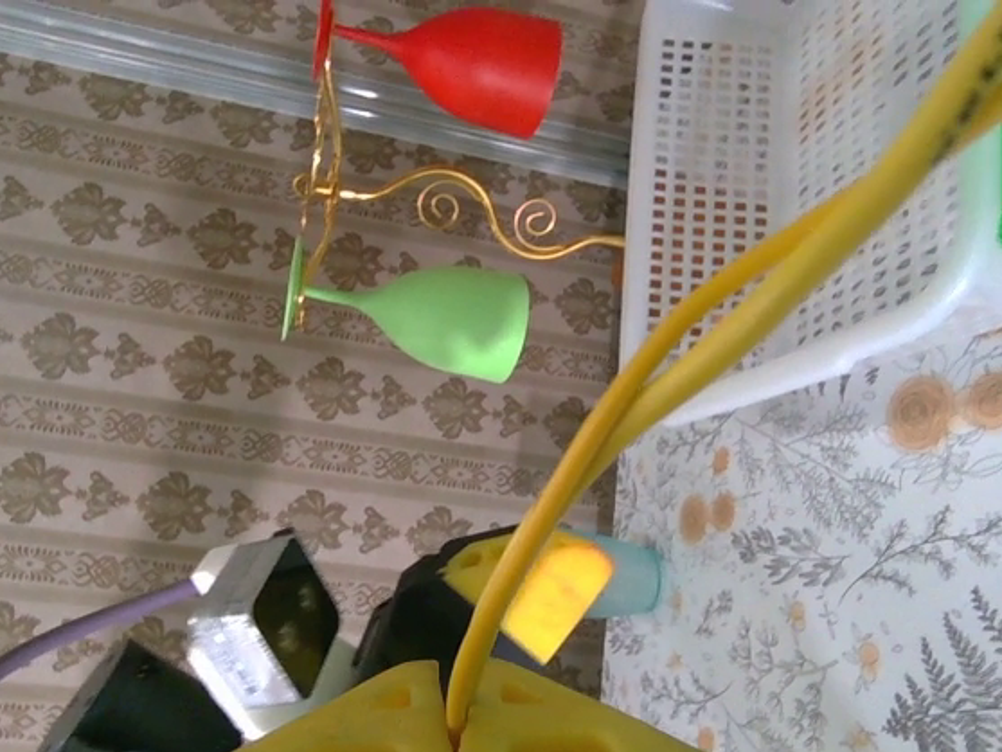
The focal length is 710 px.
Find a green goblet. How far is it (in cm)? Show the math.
Location: (457, 319)
Opposite edges: (288, 294), (526, 331)
Span in the image = sqrt((526 - 288)^2 + (331 - 294)^2) = 241 px
True span ≈ 16.8 cm
Depth = focal length * true span / span in the image = 710 * 16.8 / 241 = 49.5 cm
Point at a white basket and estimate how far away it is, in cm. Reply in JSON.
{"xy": [769, 99], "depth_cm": 50.2}
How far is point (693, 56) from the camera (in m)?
0.506
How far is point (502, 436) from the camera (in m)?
0.771
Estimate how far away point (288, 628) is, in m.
0.223
